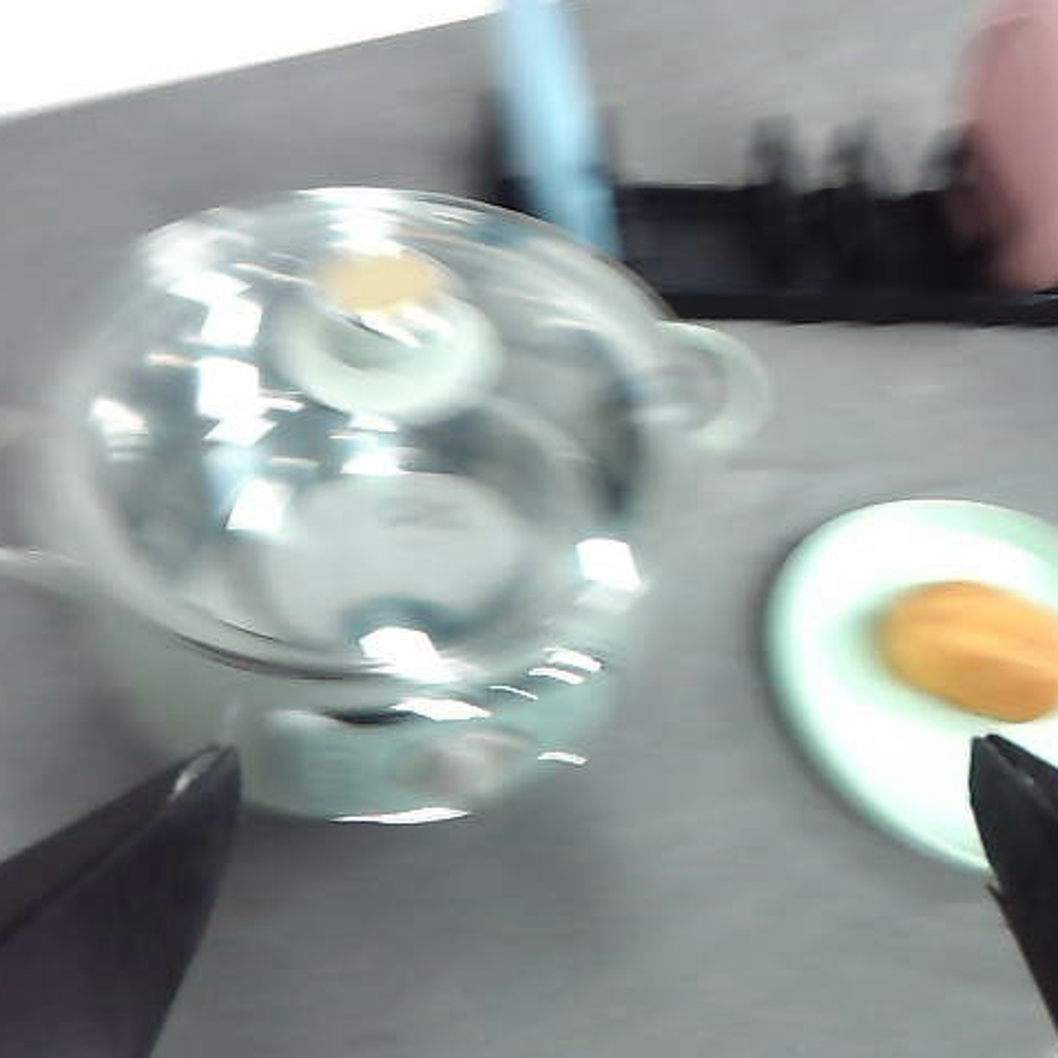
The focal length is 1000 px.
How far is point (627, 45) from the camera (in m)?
0.857
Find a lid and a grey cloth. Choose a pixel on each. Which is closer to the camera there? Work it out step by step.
Lid: at (366, 488), depth ≈ 48.3 cm
Grey cloth: at (682, 897), depth ≈ 42.5 cm
Comparison: 42.5 < 48.3
Closer to the camera: grey cloth
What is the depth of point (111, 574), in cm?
32.3
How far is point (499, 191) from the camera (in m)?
0.653
